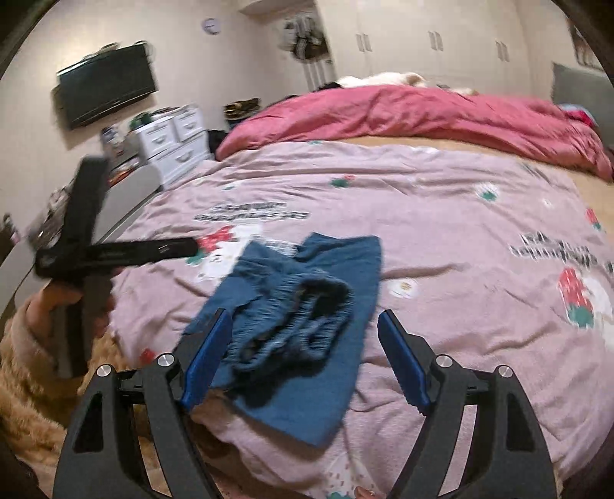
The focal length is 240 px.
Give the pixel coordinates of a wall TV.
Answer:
(108, 90)

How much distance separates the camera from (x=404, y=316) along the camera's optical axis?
215 mm

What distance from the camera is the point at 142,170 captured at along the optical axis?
107.7cm

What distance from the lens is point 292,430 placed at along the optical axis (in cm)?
14.8

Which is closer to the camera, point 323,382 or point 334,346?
point 323,382

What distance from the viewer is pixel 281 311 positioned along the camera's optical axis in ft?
0.672

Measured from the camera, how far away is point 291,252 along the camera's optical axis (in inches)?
11.76

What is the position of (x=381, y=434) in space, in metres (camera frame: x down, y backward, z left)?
(0.141, -0.134, -0.059)

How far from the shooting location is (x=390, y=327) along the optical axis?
0.099 meters

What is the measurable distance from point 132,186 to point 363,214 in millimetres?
1310

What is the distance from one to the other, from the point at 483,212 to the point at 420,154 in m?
0.252

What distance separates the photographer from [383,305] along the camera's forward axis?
0.761 ft

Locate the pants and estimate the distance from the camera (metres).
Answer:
[307,307], 0.210 metres

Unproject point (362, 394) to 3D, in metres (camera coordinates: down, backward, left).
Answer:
(0.117, -0.164, -0.047)

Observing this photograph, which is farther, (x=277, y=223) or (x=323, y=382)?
(x=277, y=223)

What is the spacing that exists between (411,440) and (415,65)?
9.248 ft

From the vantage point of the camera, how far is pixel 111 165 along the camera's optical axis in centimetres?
97.8

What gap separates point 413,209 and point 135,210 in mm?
1384

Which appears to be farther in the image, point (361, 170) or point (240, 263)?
point (361, 170)
